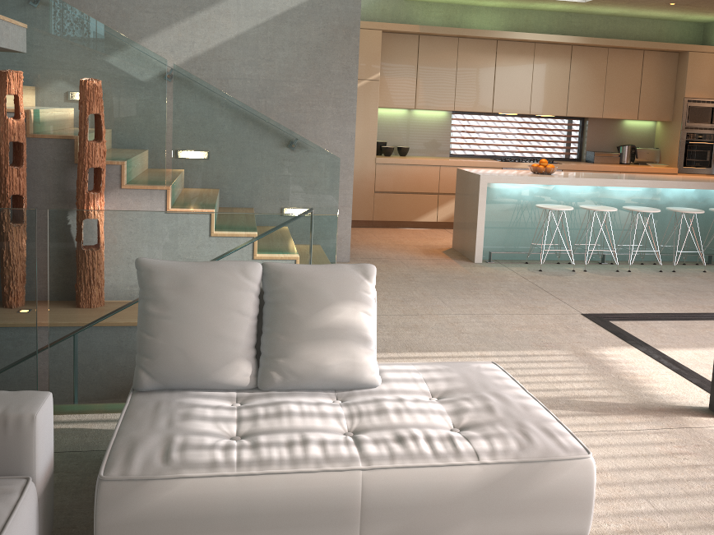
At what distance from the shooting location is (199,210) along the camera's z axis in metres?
5.44

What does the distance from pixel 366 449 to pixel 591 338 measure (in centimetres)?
307

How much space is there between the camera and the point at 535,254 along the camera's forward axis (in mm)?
7654

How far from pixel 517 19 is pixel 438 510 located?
8.50m

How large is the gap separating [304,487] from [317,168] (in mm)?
3599

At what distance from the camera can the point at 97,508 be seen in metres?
2.21

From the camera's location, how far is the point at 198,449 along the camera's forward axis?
2.37 m

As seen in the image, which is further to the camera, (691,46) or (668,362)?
(691,46)

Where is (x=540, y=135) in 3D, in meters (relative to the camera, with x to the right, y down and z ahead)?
(2.61, -1.87, 10.13)

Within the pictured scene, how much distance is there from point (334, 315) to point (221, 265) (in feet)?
1.59

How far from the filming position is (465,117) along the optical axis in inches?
390

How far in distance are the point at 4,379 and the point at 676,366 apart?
3.77 metres

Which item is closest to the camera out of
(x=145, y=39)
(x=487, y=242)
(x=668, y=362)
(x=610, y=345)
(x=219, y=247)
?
(x=219, y=247)

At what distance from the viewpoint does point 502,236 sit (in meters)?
7.55

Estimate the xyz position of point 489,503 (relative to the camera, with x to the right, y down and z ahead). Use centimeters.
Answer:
(43, 75, 241)

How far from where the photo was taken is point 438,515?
2.39 m

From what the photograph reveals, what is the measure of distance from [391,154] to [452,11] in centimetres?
212

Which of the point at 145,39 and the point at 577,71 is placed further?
the point at 577,71

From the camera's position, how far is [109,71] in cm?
520

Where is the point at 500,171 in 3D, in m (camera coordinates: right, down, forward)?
(1.55, -1.04, 7.77)

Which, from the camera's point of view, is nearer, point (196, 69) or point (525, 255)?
point (196, 69)

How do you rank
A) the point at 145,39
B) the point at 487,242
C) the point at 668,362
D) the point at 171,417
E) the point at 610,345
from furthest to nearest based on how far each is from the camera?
the point at 487,242 > the point at 145,39 > the point at 610,345 > the point at 668,362 > the point at 171,417

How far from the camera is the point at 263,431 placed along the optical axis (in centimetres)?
255
